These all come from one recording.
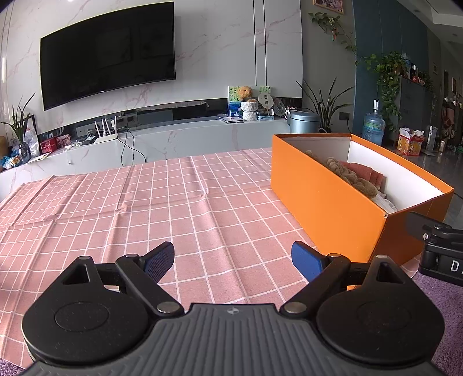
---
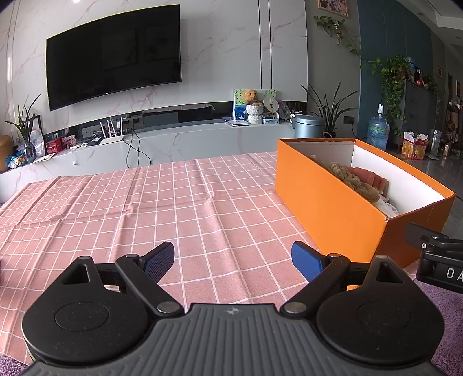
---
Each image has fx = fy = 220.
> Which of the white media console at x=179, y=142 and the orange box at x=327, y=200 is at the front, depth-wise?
the orange box
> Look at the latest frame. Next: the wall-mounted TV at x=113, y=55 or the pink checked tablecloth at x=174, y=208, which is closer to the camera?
the pink checked tablecloth
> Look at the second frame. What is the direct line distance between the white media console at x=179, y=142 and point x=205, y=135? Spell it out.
twenty centimetres
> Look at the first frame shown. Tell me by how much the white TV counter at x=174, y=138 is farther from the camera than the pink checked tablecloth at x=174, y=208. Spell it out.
one hundred thirteen centimetres
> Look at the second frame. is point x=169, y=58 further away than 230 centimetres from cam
no
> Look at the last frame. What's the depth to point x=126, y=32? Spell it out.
one hundred sixteen centimetres
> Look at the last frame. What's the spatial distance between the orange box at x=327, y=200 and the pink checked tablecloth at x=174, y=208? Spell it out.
twenty-eight centimetres
